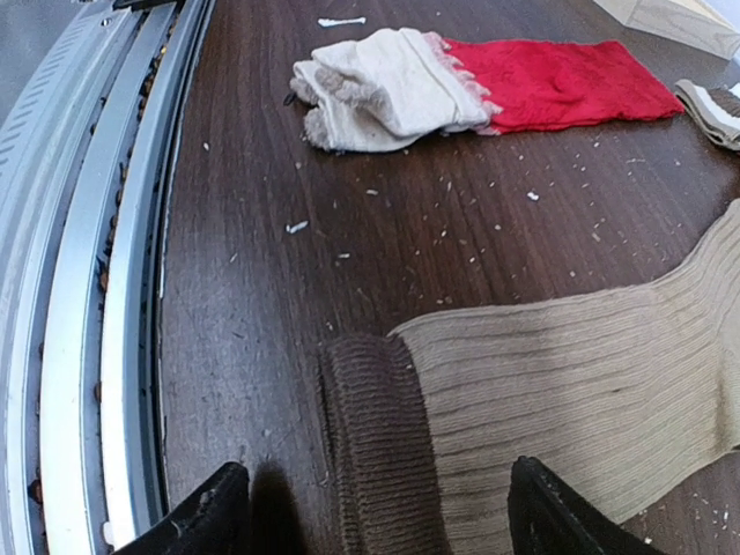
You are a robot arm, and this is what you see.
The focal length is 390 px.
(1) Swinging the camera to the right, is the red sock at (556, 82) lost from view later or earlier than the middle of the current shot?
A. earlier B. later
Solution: B
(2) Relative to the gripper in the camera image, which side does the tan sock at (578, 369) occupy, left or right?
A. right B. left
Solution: A
